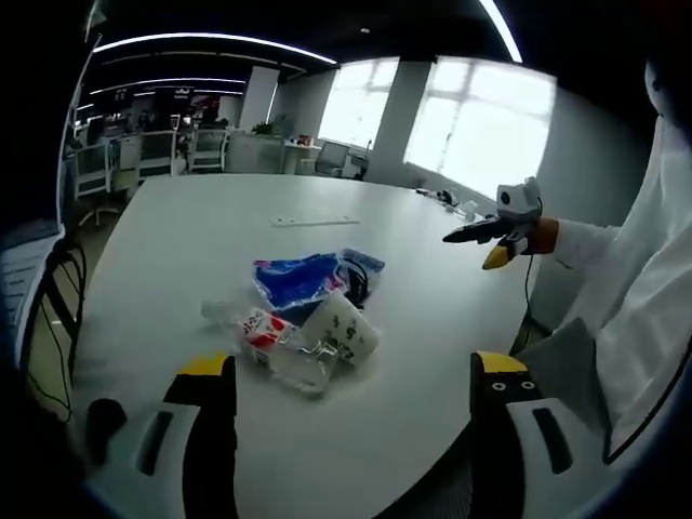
Taking 1.4m as the threshold, is the spot at pixel column 463, row 82 beyond it from the camera? Reply YES or NO.
YES
Taking 3m as the threshold, is the spot at pixel column 543, row 317 beyond it from the camera? Reply YES or NO.
NO
Taking 0.6m as the threshold, is the spot at pixel column 344, row 310 beyond it from the camera? Reply YES or NO.
NO
Taking 0.7m as the threshold, is the spot at pixel column 309, row 313 beyond it from the camera? Reply YES or NO.
NO
Taking 3.7m as the threshold, is the spot at pixel column 464, row 105 beyond it from the camera? Reply YES or NO.
NO
